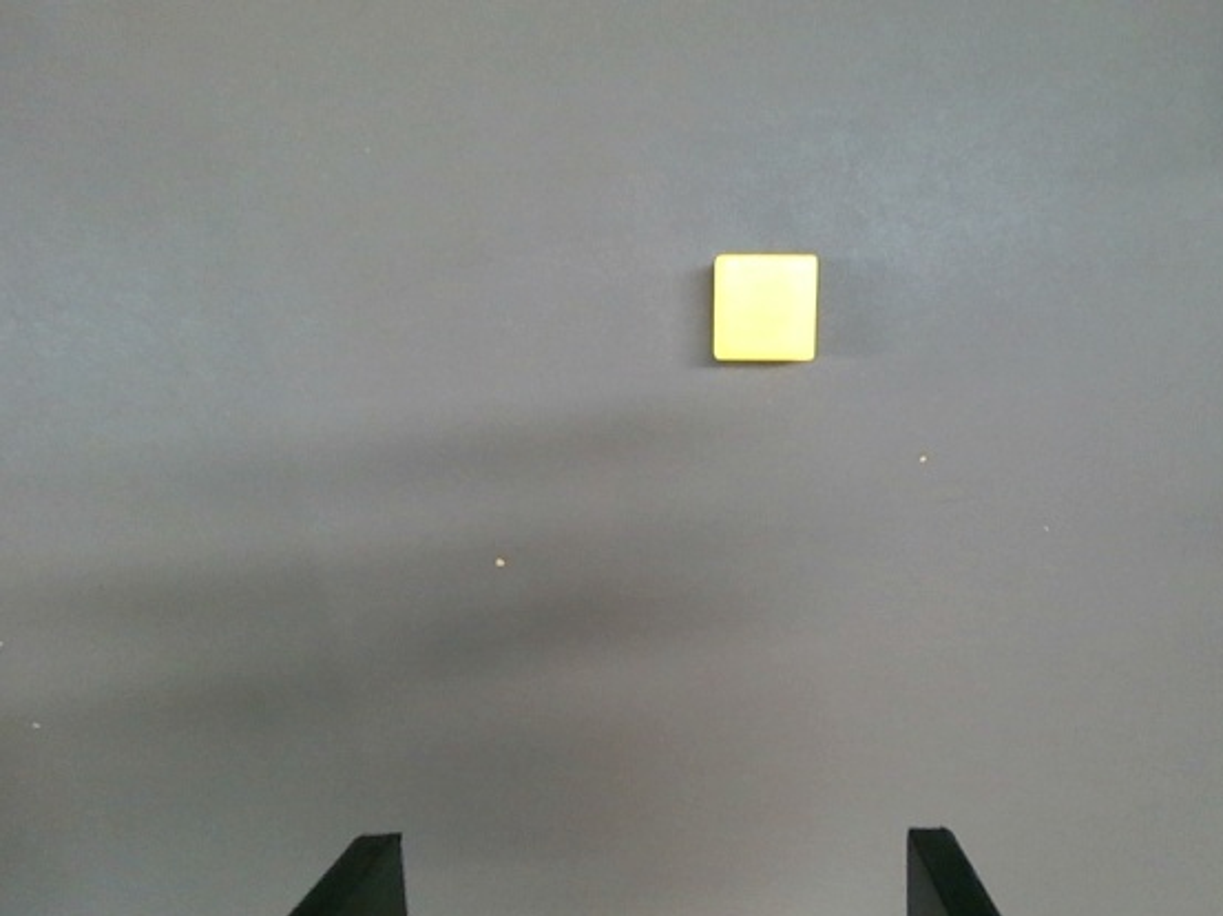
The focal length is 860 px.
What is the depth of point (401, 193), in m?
0.44
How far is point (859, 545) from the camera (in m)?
0.48
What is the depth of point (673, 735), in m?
0.52
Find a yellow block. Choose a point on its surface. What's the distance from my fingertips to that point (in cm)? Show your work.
Where the fingertips would meet: at (656, 846), depth ≈ 16.4 cm
Yellow block: at (764, 293), depth ≈ 40.8 cm
Forward = object depth - fingertip depth = 40.8 - 16.4 = 24.4 cm
Right of the fingertips ≈ 3.5 cm
Down from the fingertips ≈ -17.5 cm
Straight-line distance = √(forward² + right² + down²) = √(24.4² + 3.5² + (-17.5)²) = 30.2 cm
